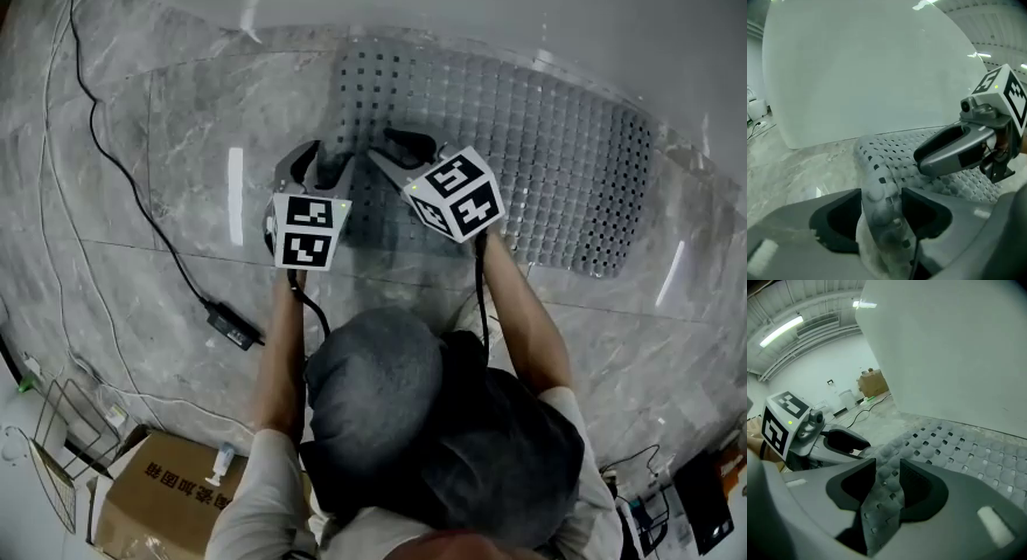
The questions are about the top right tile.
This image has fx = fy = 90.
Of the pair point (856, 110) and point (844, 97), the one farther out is point (856, 110).
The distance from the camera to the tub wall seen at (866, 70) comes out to 18.4cm.
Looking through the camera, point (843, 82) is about 17.7cm away.
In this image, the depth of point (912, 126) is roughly 36.6cm.
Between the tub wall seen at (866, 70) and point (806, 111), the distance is 18.7cm.
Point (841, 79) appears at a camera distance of 17.0cm.
